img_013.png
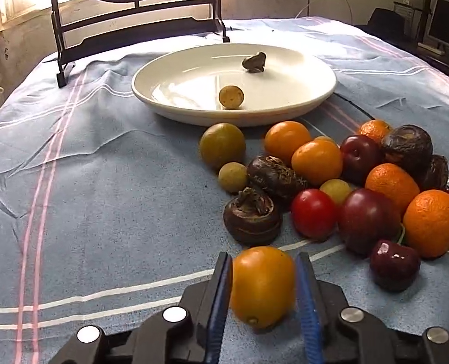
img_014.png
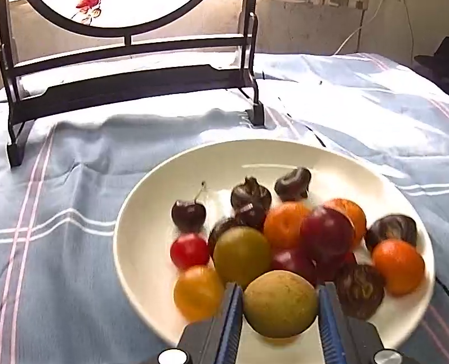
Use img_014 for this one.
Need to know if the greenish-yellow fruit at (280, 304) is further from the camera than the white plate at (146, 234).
No

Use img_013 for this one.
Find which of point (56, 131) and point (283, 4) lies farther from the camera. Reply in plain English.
Measured from the camera, the farther of point (56, 131) and point (283, 4) is point (283, 4).

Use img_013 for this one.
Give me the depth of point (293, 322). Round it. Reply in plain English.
The z-distance from the camera to point (293, 322) is 0.13 meters.

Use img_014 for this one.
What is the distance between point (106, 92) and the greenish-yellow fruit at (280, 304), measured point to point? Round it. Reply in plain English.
In the real scene, point (106, 92) and the greenish-yellow fruit at (280, 304) are separated by 0.43 meters, point to point.

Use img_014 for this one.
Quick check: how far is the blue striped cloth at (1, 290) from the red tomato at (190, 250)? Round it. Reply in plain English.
The estimated distance from the red tomato at (190, 250) to the blue striped cloth at (1, 290) is 0.17 meters.

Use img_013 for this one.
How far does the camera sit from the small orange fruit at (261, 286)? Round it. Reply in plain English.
The range from the camera to the small orange fruit at (261, 286) is 0.12 meters.

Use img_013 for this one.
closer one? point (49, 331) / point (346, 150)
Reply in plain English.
For point (49, 331) versus point (346, 150), closer to the camera is point (49, 331).

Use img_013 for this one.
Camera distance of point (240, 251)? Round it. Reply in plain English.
The picture puts point (240, 251) at a depth of 0.18 meters.

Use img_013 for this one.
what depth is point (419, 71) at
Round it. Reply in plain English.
The distance from the camera to point (419, 71) is 0.45 meters.

